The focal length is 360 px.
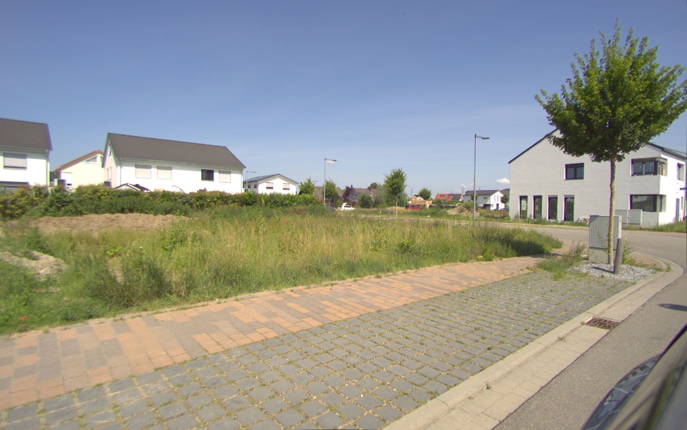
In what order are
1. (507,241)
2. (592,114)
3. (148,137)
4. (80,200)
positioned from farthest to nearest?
(148,137) > (80,200) > (507,241) > (592,114)

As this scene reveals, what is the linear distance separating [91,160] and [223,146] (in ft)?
77.9

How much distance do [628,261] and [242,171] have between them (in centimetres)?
4193

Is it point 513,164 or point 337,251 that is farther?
point 513,164

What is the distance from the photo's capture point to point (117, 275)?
16.2 feet

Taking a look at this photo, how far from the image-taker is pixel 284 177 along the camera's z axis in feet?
254

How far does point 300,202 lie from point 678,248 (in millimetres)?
28831

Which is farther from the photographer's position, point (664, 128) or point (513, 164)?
point (513, 164)

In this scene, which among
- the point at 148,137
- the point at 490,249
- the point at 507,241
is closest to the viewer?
the point at 490,249

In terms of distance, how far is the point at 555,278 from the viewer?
769cm

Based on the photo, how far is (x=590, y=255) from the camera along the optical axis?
10850 millimetres

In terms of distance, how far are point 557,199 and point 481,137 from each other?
884 inches

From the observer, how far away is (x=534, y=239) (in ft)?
42.9

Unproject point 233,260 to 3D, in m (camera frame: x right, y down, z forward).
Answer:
(-1.92, 0.86, 6.45)

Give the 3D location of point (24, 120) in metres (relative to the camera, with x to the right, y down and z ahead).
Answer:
(-32.96, -9.06, 37.21)

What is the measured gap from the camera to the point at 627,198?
95.6 ft

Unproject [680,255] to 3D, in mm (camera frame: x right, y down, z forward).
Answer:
(12359, 1544, 12848)

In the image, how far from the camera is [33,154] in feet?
109

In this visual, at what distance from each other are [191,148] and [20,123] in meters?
16.7

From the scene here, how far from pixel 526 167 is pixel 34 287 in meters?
38.9

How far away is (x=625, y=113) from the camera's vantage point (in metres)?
8.76

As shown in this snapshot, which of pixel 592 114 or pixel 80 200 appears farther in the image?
pixel 80 200

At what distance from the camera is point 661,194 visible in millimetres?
27611
